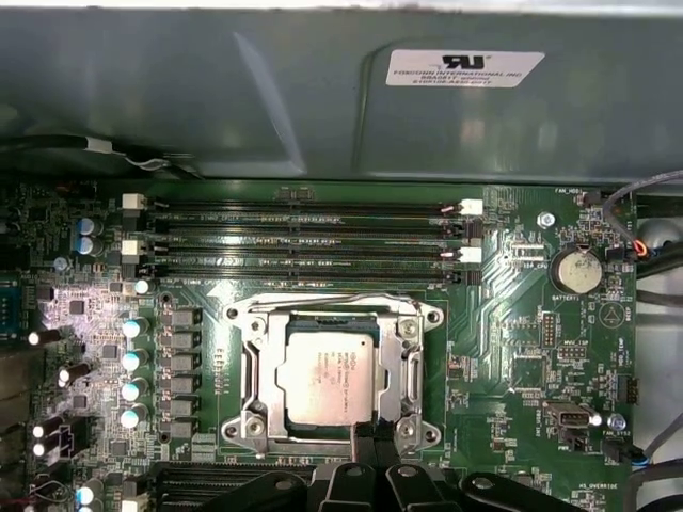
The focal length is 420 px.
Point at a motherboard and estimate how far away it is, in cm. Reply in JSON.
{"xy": [203, 333], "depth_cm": 19.9}
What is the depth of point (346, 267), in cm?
19.7
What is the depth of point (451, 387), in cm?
19.8
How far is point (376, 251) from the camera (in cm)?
19.5
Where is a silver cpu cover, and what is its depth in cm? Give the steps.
Location: (328, 378)
Edge pixels: (243, 371), (422, 376)
Size in pixels = √((422 - 243)² + (376 - 371)²) = 179 px
Actual size ≈ 8.2 cm
Depth = focal length · actual size / size in pixels = 420 · 8.2 / 179 = 19.2 cm
